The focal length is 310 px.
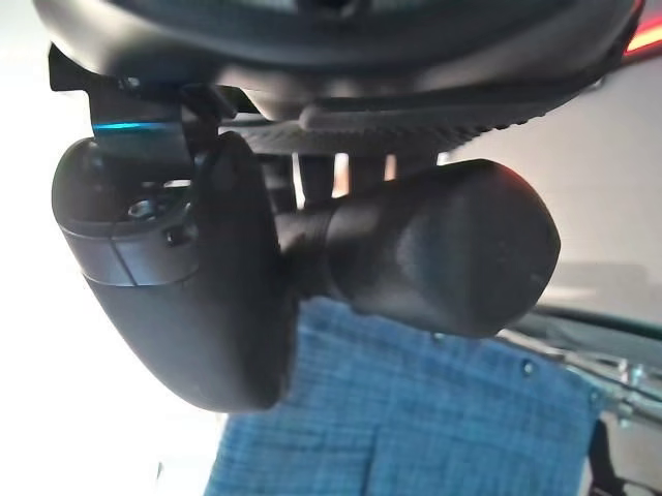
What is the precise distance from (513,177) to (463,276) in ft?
0.076

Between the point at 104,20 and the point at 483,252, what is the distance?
0.071 meters

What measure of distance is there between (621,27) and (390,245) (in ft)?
0.160

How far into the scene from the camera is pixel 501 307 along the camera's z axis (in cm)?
6.6

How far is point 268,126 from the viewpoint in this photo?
0.071 meters

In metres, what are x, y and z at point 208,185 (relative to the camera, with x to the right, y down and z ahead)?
(-0.022, -0.013, 0.056)

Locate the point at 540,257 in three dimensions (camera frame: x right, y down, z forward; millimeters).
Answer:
(46, 0, 69)

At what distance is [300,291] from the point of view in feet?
0.287

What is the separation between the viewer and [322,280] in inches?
3.16

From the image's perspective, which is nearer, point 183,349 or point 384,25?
point 384,25

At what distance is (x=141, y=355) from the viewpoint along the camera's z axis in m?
0.071

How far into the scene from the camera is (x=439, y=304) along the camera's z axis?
0.063m

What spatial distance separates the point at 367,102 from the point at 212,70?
0.025 metres

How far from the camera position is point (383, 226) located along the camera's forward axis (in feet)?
0.214

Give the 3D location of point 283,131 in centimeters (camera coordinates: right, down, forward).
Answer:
(-1.1, -3.0, 7.3)

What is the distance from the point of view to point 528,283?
0.223ft

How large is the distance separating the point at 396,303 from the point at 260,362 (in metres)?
0.038

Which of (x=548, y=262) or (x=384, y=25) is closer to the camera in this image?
(x=384, y=25)

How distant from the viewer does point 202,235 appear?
56 millimetres

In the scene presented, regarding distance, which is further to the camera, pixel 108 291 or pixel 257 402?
pixel 257 402

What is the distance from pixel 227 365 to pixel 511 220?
70 millimetres
